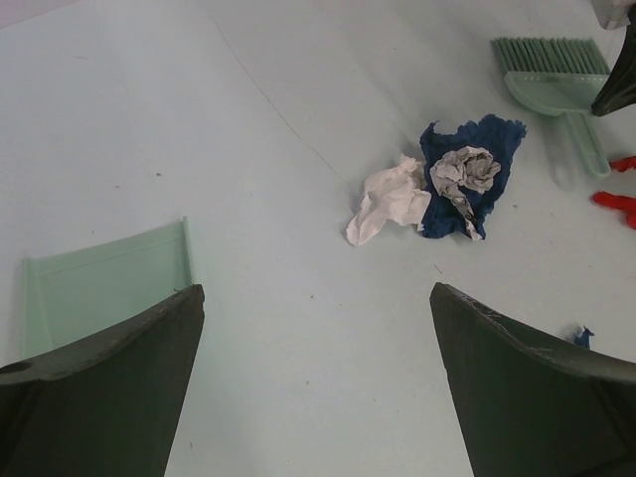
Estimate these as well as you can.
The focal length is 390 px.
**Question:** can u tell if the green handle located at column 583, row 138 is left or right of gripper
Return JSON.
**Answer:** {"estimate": "right"}

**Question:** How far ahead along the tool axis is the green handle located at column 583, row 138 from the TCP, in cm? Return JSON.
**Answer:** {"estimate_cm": 25.7}

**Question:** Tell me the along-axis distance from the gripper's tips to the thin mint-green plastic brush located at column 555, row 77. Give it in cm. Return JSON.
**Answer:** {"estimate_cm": 32.8}

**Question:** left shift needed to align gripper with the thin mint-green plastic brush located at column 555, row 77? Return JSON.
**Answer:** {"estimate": false}

